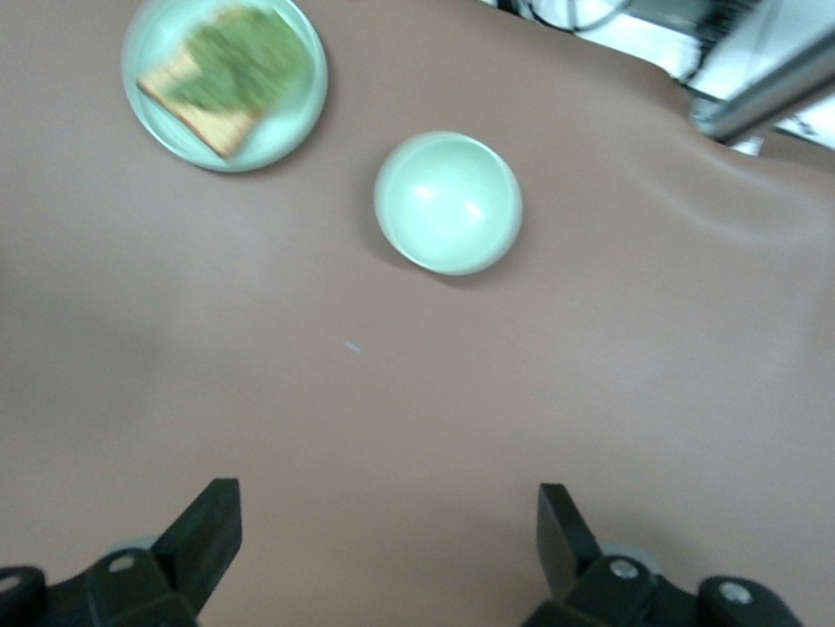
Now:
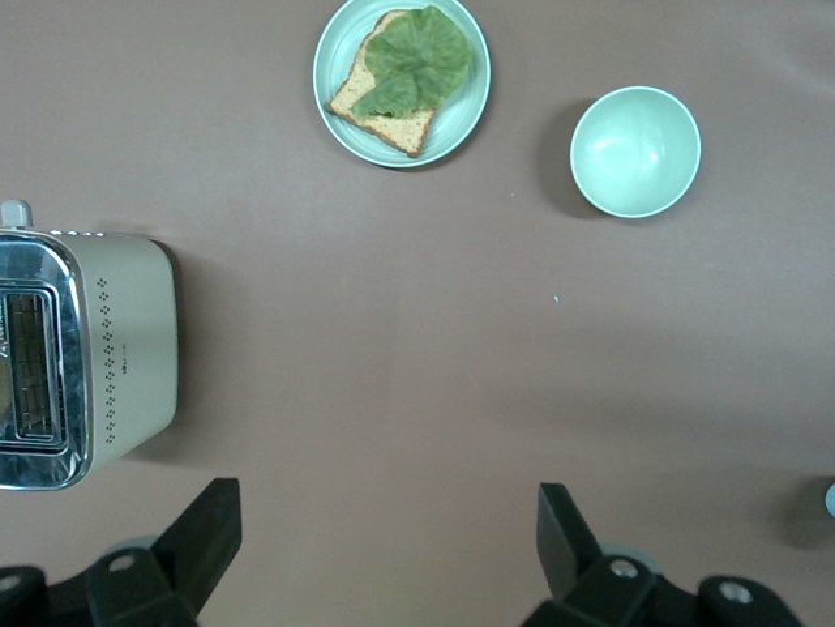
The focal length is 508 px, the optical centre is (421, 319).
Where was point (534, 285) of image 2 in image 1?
[331, 327]
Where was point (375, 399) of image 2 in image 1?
[122, 422]
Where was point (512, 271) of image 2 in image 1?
[309, 306]
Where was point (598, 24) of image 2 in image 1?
[446, 74]
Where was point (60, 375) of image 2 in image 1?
out of view
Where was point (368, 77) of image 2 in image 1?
[189, 63]
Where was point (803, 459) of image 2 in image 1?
hidden
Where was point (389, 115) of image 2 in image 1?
[200, 106]
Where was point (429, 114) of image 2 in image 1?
[248, 116]
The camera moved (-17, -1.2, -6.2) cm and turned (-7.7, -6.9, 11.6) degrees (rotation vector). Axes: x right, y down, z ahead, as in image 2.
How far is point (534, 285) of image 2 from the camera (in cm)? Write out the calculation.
Same point in image 1: (331, 327)
Lens distortion: small
With the camera's turn undone = (331, 327) rotated by (7.7, 6.9, -11.6) degrees = (389, 271)
Parallax in x = 389 - 534 = -145 px
Pixels from centre = 389 - 421 = -32 px
Depth = (focal length * move right - pixels from centre * move ahead) / parallax = (508 * (-17) - (-32) * (-6.2)) / (-145) = (-8636 - 198.4) / (-145) = -8834.4 / (-145) = 60.9 cm
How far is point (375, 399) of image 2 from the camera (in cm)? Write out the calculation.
Same point in image 1: (122, 422)
Lens distortion: small
With the camera's turn undone = (122, 422) rotated by (7.7, 6.9, -11.6) degrees = (222, 396)
Parallax in x = 222 - 375 = -153 px
Pixels from centre = 222 - 421 = -199 px
Depth = (focal length * move right - pixels from centre * move ahead) / parallax = (508 * (-17) - (-199) * (-6.2)) / (-153) = (-8636 - 1233.8) / (-153) = -9869.8 / (-153) = 64.5 cm
